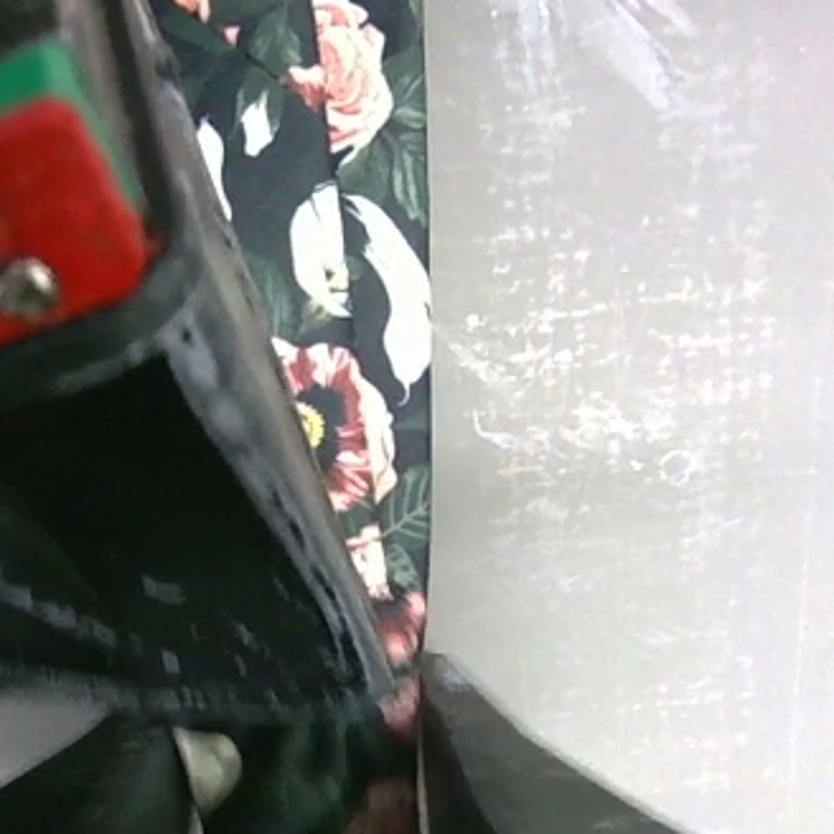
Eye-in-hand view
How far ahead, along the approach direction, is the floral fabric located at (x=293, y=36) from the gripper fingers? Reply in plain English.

Ignoring sideways offset, the floral fabric located at (x=293, y=36) is ahead of the fingertips along the approach axis by 4.2 cm.

